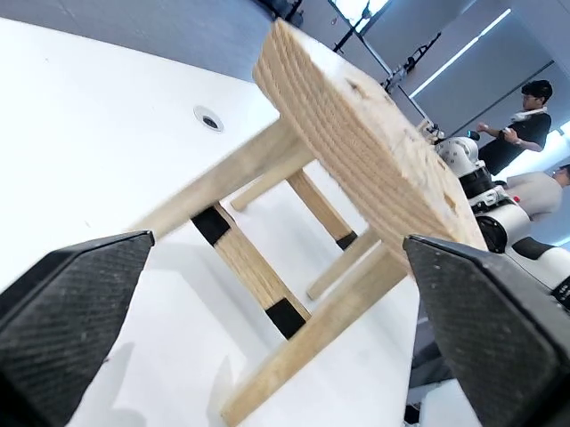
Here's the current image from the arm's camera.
In terms of distance to the camera, between pixel (88,294) and pixel (239,258) the larger belongs to pixel (239,258).
The distance from the camera to pixel (452,278) is 7.1 centimeters.
The range from the camera to pixel (19,236) is 20.8 centimeters.
In this image, the depth of pixel (82,338) is roughly 6.5 centimeters.
Pixel (175,393) lies at roughly 22.2 centimeters from the camera.
From the viewpoint of this photo, pixel (143,367) is 21.9 centimeters away.
